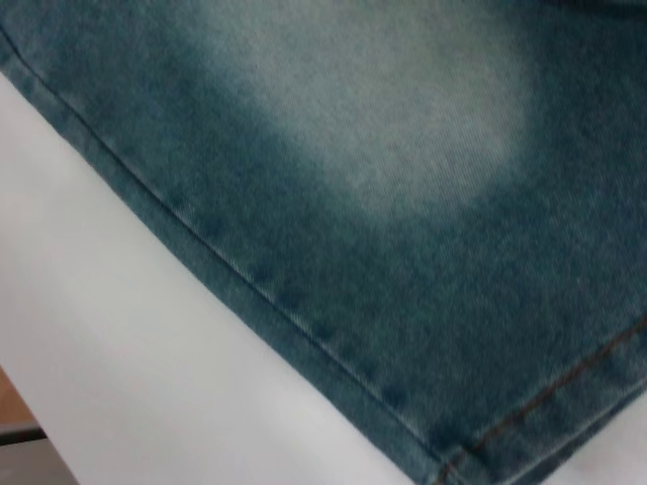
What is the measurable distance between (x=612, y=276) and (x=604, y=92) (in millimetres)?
63

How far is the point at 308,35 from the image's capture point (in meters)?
0.250

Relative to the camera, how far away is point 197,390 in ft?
0.795

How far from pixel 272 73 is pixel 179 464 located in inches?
6.32

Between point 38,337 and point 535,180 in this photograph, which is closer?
point 535,180

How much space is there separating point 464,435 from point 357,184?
0.098 metres

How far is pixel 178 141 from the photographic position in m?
0.261

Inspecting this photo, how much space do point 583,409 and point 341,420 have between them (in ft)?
0.267

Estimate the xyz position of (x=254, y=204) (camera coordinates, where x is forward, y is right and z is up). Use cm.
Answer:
(24.6, -3.1, 1.6)

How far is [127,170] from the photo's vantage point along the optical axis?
0.267 meters

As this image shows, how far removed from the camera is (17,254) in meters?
0.282

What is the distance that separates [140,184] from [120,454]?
112 mm

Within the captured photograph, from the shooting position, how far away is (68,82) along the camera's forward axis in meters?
0.283

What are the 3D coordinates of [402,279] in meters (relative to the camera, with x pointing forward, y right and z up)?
(0.222, 0.026, -0.013)

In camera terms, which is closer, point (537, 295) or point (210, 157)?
point (537, 295)

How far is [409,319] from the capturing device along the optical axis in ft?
0.720

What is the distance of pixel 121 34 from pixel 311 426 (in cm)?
19.1

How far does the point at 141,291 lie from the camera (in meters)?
0.258

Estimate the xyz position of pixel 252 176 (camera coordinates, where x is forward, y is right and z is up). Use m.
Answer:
(0.248, -0.032, 0.028)

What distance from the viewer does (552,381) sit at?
0.658 feet
